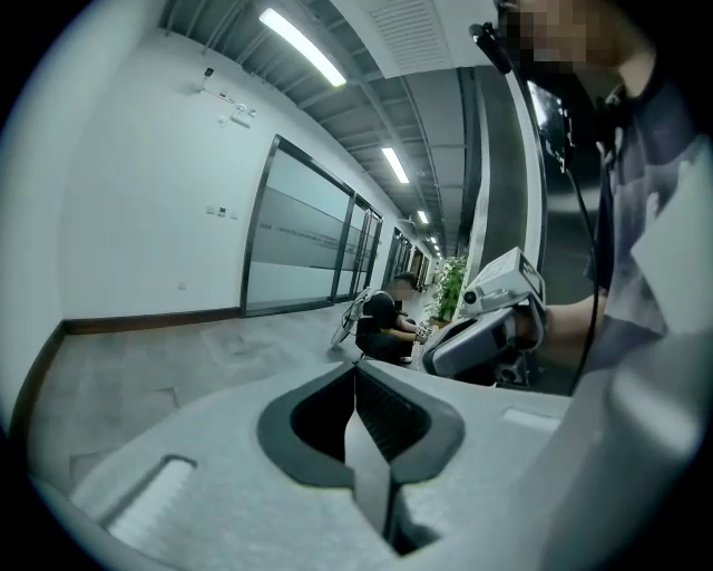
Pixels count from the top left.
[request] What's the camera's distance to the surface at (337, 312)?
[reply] around 3.34 m
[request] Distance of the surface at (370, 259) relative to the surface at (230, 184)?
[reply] around 3.69 m
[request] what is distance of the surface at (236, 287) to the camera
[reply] around 1.93 m
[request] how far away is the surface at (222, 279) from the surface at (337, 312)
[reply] around 2.14 m
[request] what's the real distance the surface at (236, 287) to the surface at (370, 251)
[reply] around 3.43 m
